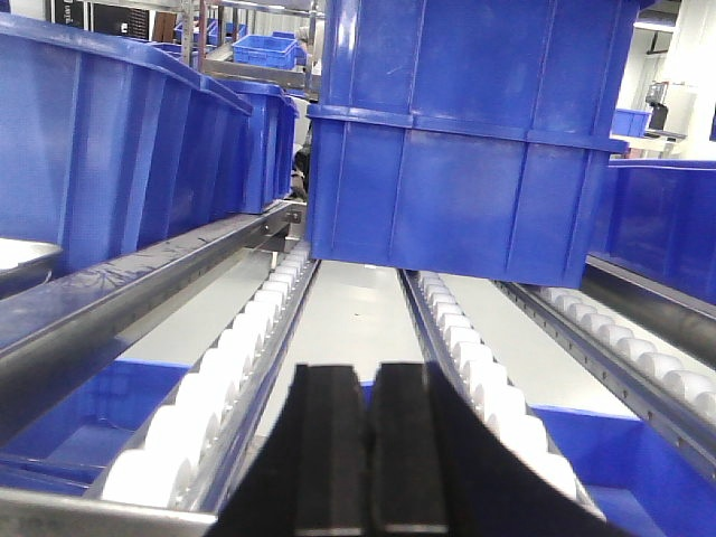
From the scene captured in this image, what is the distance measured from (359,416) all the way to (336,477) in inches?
0.67

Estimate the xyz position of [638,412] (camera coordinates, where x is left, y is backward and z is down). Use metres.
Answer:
(-0.204, -0.408, 0.114)

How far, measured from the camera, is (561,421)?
3.297ft

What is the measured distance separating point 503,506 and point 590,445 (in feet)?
3.47

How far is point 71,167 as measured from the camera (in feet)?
1.24

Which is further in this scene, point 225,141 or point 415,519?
point 225,141

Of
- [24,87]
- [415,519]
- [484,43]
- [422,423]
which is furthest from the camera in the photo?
[484,43]

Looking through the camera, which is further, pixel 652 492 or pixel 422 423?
pixel 652 492

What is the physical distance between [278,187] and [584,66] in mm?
606

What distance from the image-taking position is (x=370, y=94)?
0.59 metres

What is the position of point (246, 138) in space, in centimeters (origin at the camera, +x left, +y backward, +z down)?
(17.0, -85.0, -17.9)

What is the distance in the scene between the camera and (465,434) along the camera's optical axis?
0.09 m

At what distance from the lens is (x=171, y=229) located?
529 millimetres

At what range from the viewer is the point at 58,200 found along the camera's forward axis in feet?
1.26

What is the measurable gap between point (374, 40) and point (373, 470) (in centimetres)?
57.2

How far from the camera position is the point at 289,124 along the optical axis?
1.09 meters

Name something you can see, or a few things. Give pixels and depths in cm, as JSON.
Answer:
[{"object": "tall blue bin", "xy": [470, 190], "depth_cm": 61.5}, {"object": "long blue bin", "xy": [124, 134], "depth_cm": 38.5}]

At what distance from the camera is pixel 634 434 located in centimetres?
99.2
